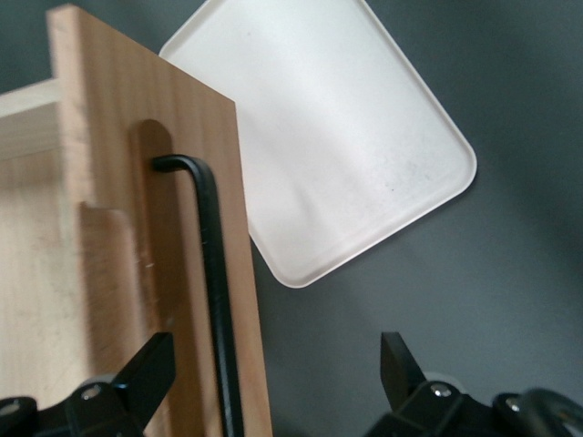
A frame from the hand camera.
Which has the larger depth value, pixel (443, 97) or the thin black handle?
pixel (443, 97)

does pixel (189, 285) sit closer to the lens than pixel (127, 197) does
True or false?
False.

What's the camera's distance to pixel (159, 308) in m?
The camera is 0.162 metres from pixel (159, 308).

